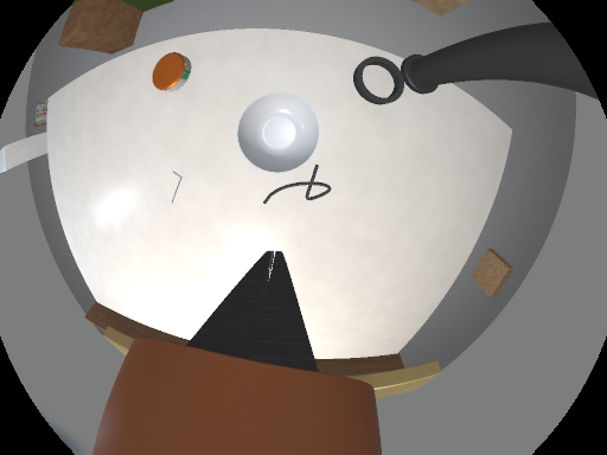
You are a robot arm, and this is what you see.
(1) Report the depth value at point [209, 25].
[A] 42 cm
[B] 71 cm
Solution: B
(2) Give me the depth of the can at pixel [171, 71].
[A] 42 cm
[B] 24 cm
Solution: B
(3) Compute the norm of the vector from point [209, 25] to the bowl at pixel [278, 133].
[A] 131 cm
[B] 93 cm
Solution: A
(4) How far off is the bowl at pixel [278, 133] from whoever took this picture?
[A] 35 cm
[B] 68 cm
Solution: A
